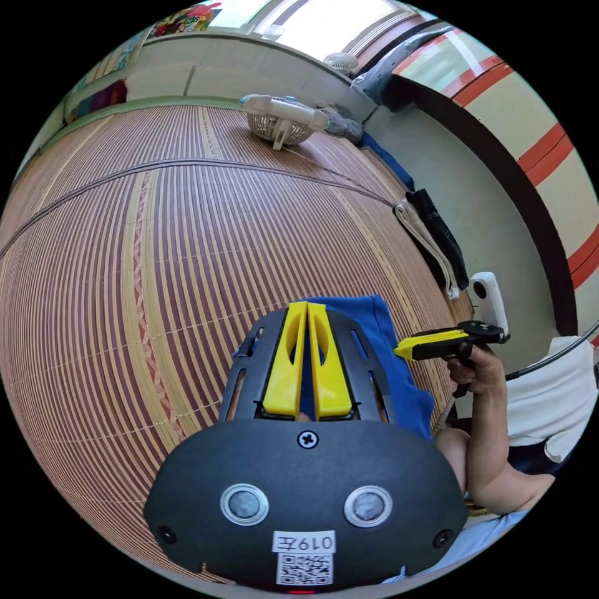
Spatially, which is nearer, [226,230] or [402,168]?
[226,230]

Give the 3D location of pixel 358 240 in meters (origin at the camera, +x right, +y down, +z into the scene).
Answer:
(0.162, -0.194, 0.483)

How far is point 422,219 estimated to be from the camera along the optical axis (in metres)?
0.703

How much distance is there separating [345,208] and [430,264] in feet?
1.953

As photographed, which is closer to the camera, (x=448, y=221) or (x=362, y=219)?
(x=362, y=219)

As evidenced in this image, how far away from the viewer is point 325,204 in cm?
47.5

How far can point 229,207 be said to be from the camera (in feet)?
0.973

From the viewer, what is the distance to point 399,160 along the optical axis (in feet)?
4.616

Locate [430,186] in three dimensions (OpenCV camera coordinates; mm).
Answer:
(1355, -1274, 1319)

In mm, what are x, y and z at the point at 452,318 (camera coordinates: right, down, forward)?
(744, 61, 691)

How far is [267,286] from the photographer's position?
10.88 inches

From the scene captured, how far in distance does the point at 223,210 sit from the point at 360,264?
0.348 m

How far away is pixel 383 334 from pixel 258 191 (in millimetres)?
421

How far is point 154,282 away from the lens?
189 millimetres

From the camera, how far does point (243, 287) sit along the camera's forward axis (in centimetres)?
25.4

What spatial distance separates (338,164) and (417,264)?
2.154ft

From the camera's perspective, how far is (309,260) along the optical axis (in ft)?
1.136

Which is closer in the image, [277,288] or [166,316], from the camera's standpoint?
[166,316]

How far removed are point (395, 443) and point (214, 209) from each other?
38.1 cm

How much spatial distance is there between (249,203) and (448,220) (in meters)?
2.052

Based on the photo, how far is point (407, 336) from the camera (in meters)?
0.425

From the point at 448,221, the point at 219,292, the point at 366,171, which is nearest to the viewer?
the point at 219,292

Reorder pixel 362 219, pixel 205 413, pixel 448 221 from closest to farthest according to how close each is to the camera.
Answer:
pixel 205 413, pixel 362 219, pixel 448 221
